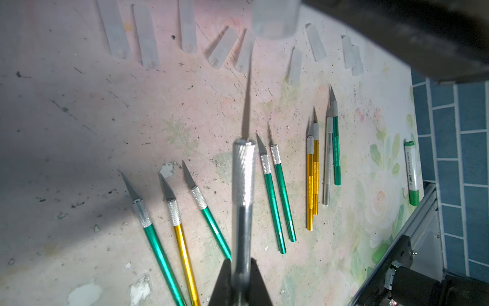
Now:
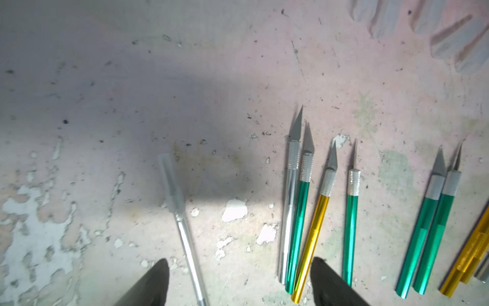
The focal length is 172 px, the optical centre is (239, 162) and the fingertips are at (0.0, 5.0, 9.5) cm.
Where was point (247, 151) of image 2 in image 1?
[62, 234]
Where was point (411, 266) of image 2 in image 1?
[278, 226]
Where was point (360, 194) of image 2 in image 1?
[210, 203]
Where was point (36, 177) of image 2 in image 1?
out of view
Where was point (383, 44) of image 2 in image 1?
[163, 71]
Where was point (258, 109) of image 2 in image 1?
[50, 186]
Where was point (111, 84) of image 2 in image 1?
out of view
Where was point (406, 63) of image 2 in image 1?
[194, 79]
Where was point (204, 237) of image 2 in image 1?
out of view
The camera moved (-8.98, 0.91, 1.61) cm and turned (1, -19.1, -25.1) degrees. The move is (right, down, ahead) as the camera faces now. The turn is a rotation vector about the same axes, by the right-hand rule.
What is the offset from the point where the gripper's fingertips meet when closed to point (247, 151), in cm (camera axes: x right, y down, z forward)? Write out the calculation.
Same point in image 1: (62, 234)
Lens distortion: small
Without the rotation = (62, 234) rotated by (-1, 19.1, 25.1) degrees = (141, 168)
Disparity in x = 141 - 247 = -106 px
Pixels from centre = 141 - 239 = -98 px
Depth = (focal length * move right - pixels from centre * move ahead) / disparity = (172 * (-8.98) - (-98) * 1.61) / (-106) = (-1544.56 - (-157.78)) / (-106) = -1386.78 / (-106) = 13.1 cm
Right of the camera = (x - centre x) * depth / focal length = (247 - 239) * 13.1 / 172 = 0.6 cm
Down from the camera = (y - centre y) * depth / focal length = (151 - 162) * 13.1 / 172 = -0.8 cm
From the fingertips = (right, down, depth) - fingertips = (0.6, -0.8, 13.1) - (0.0, 5.0, 9.5) = (0.6, -5.8, 3.6) cm
Is that point where the fingertips would close? no
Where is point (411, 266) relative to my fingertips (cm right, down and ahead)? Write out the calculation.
Same point in image 1: (278, 226)
Lens distortion: small
Without the rotation = (278, 226) rotated by (-1, 19.1, 25.1) degrees = (306, 262)
Disparity in x = 306 - 411 = -105 px
Pixels from centre = 306 - 239 = 67 px
Depth = (focal length * move right - pixels from centre * move ahead) / disparity = (172 * (-8.98) - 67 * 1.61) / (-105) = (-1544.56 - 107.87) / (-105) = -1652.43 / (-105) = 15.7 cm
Right of the camera ~ 15.9 cm
Down from the camera ~ 8.8 cm
From the fingertips = (right, down, depth) - fingertips = (15.9, 8.8, 15.7) - (0.0, 5.0, 9.5) = (15.9, 3.8, 6.2) cm
Is that point where the fingertips would close? no
